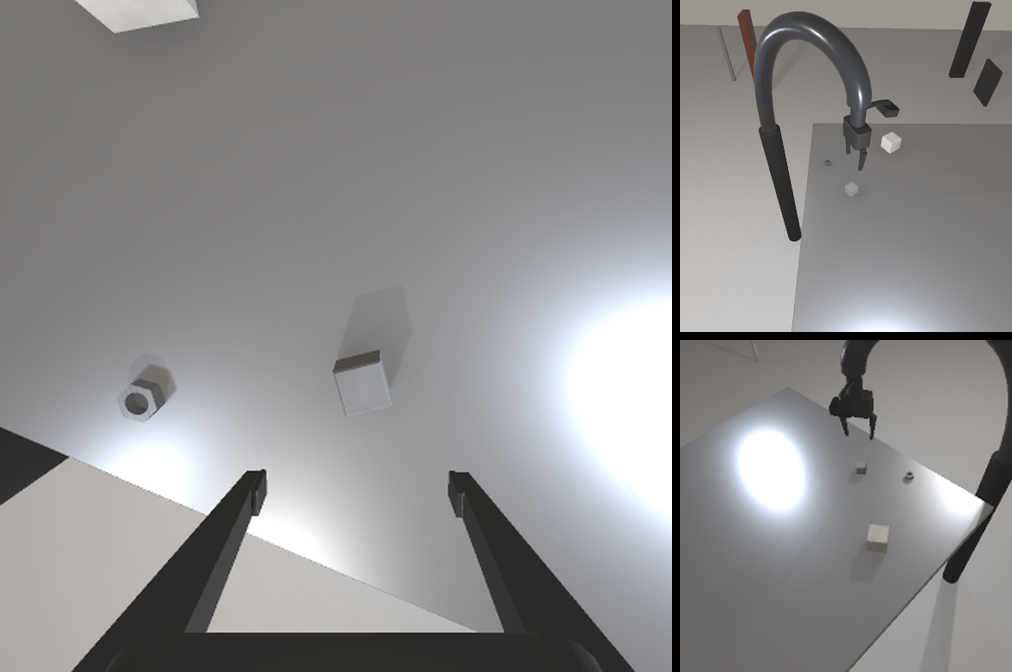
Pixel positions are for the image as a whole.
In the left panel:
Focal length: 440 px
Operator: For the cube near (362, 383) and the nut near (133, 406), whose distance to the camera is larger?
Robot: nut
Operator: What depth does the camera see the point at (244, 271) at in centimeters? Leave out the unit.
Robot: 31
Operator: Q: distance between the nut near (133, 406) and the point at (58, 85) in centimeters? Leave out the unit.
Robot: 22
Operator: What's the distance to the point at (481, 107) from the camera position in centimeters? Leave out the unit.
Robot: 27
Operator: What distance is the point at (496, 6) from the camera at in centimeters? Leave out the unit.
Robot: 26
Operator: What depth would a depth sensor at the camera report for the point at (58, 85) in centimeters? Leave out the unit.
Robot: 29
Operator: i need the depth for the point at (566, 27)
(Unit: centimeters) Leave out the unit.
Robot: 26
